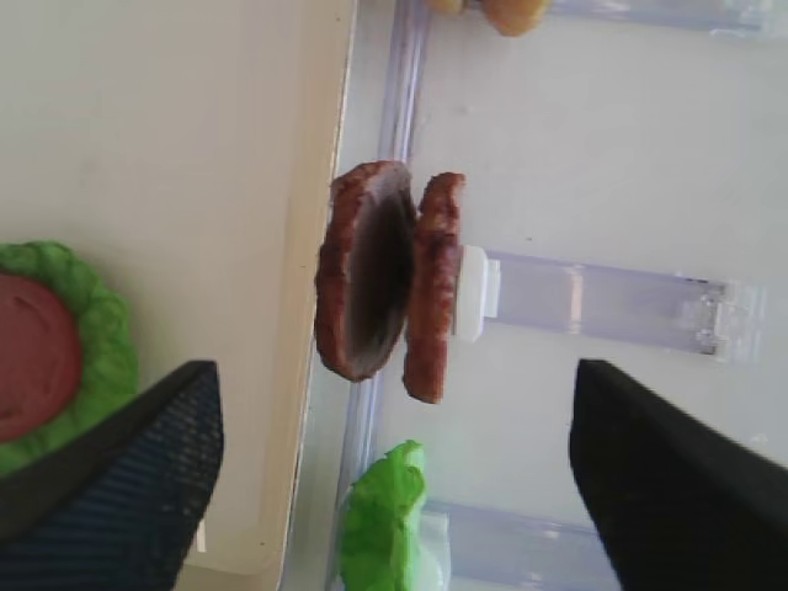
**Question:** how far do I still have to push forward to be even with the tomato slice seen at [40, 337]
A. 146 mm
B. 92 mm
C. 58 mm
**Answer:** A

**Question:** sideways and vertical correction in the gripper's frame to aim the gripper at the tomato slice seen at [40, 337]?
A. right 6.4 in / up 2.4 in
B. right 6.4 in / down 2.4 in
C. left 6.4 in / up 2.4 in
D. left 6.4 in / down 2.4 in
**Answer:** D

